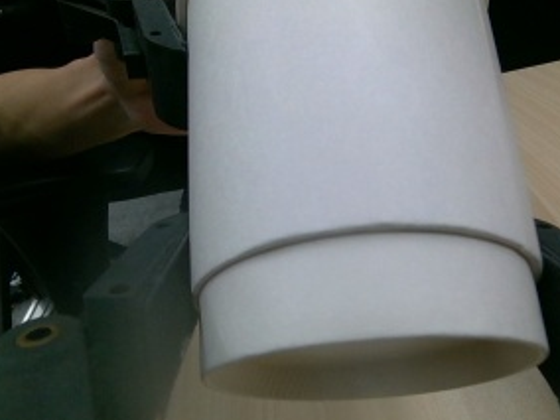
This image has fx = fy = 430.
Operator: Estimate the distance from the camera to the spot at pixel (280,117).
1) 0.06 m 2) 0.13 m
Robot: 1)
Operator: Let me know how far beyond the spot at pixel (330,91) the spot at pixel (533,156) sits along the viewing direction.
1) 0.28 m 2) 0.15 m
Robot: 1)
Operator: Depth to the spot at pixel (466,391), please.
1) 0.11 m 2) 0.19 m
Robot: 2)
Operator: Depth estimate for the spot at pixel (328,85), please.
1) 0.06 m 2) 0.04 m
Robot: 1)
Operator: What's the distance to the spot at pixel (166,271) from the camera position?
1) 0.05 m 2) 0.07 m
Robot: 2)
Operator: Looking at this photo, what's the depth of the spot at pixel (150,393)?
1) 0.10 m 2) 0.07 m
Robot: 2)
